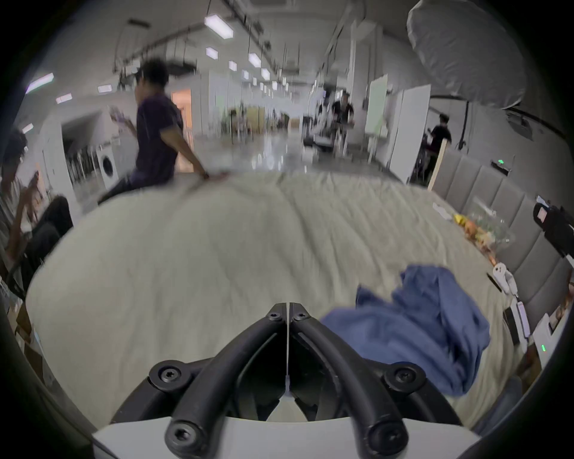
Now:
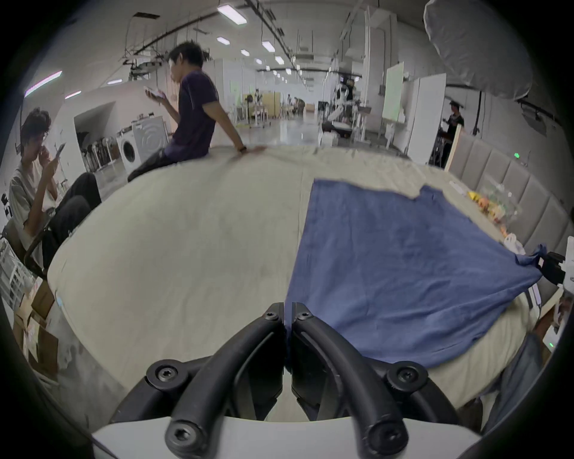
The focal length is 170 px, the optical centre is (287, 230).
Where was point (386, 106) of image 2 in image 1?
[368, 120]
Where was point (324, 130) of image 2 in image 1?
[306, 145]
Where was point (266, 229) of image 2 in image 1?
[201, 276]
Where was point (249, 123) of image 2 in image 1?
[232, 138]
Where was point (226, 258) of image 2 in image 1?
[156, 308]
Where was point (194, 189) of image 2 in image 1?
[148, 218]
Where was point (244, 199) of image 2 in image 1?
[189, 234]
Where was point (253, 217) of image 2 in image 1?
[192, 259]
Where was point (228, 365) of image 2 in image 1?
on the gripper
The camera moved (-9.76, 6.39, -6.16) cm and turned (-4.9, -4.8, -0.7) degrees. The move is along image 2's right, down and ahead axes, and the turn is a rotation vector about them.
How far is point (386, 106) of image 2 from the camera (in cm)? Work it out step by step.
Same point in image 1: (368, 120)
Lens distortion: too large to triangulate
Depth by eye ~ 295.6 cm
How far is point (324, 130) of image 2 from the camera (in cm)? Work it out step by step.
Same point in image 1: (306, 145)
Lens distortion: too large to triangulate
Depth by eye ~ 336.5 cm
